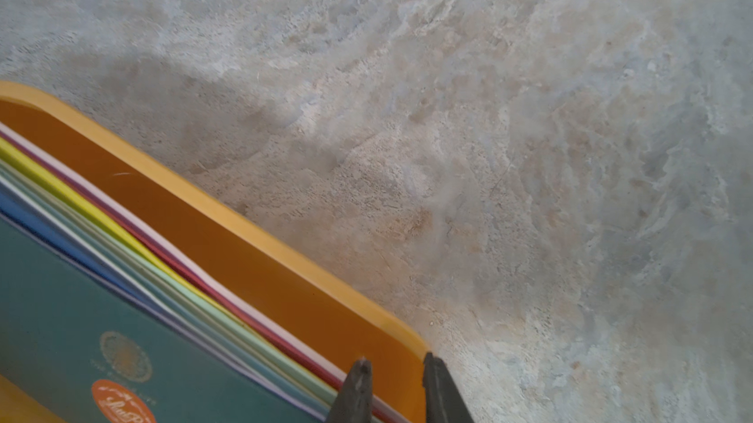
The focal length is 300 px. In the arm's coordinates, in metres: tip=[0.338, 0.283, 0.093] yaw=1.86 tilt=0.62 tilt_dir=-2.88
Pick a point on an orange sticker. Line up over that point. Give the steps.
Orange sticker: at (124, 408)
Where the gripper would land: (395, 316)
Gap right in the image ≈ -0.115 m
Gap up in the image ≈ -0.027 m
Image right, in the arm's axes = (cos(yaw), sin(yaw)) = (cos(1.86), sin(1.86)) = (-0.285, 0.958)
Image up, in the arm's axes = (-sin(yaw), cos(yaw)) = (-0.958, -0.285)
Move = gap right × image right + gap up × image up = -0.115 × (-0.285, 0.958) + (-0.027) × (-0.958, -0.285) = (0.059, -0.102) m
Target = tip + move = (0.338, 0.283) + (0.059, -0.102) = (0.397, 0.181) m
Length of the move = √(0.059² + (-0.102)²) = 0.118 m
Already lined up (within 0.02 m)? 0.118 ≥ 0.02, so no
